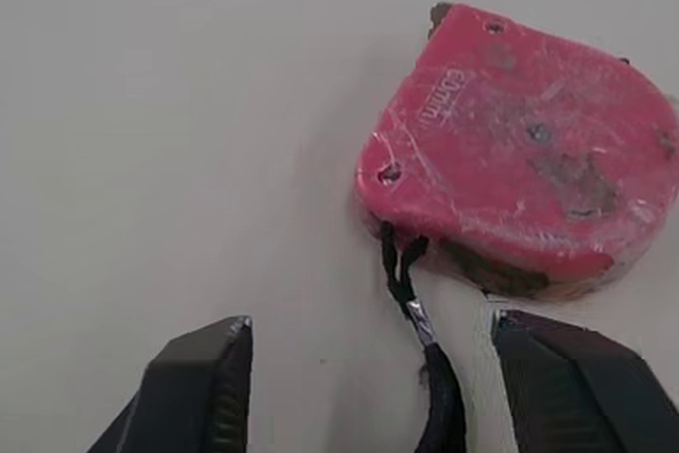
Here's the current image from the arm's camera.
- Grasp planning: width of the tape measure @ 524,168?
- Approximately 5.7 centimetres
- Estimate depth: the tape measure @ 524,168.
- Approximately 13.3 centimetres
